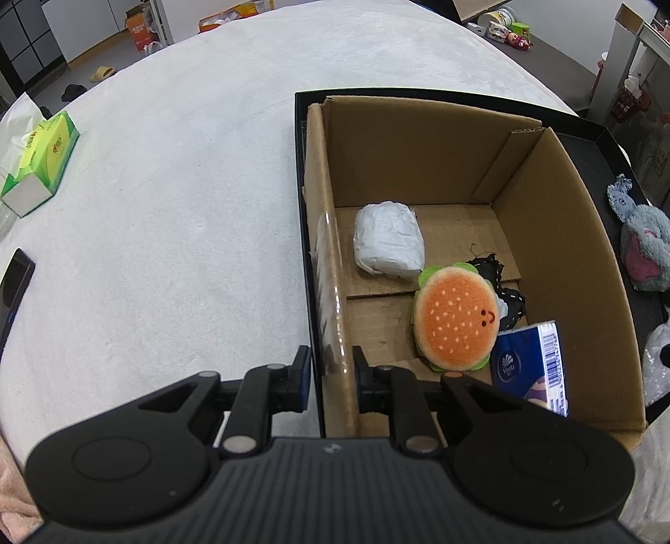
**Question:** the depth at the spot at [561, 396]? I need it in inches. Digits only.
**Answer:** 4.9

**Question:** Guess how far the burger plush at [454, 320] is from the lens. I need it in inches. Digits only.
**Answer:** 6.1

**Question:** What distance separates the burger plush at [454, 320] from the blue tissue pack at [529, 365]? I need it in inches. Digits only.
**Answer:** 2.0

